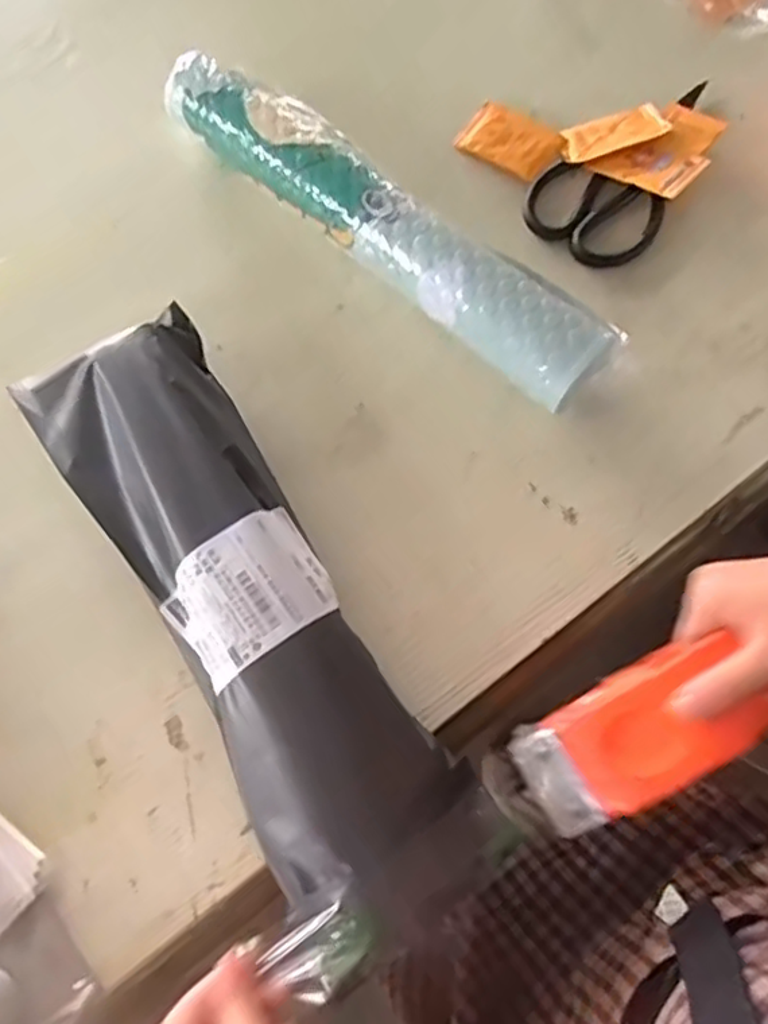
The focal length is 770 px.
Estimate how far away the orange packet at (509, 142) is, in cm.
63.8
